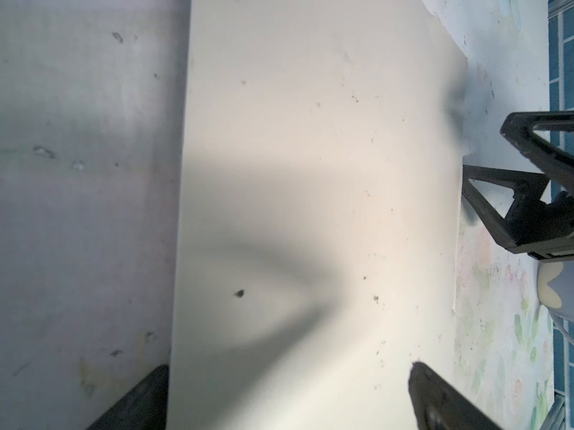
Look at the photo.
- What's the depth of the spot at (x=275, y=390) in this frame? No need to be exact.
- 4 inches
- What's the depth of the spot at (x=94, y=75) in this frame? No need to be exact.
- 3 inches
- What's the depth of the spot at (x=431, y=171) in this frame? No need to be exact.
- 8 inches
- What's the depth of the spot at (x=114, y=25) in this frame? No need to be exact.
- 4 inches
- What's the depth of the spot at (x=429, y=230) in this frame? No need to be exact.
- 7 inches
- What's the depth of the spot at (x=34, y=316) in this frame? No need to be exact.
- 3 inches
